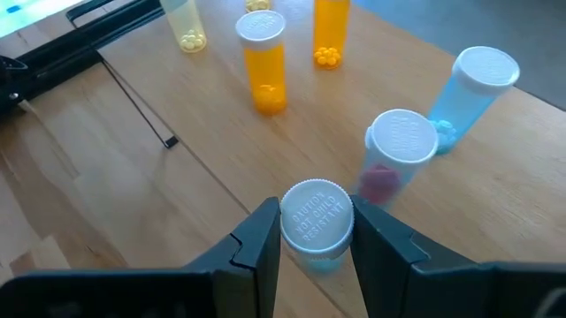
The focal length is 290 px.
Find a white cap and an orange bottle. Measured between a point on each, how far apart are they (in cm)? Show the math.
White cap: pixel (317, 207), depth ≈ 9.7 cm
Orange bottle: pixel (260, 26), depth ≈ 15.0 cm
Difference across the image ≈ 8.9 cm
Depth difference = 15.0 − 9.7 = 5.3 cm
Distance = √(difference across the image² + depth difference²) = √(8.9² + 5.3²) = 10.4 cm
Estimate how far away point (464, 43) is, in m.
1.632
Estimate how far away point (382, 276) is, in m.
0.073
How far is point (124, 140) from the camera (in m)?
0.368
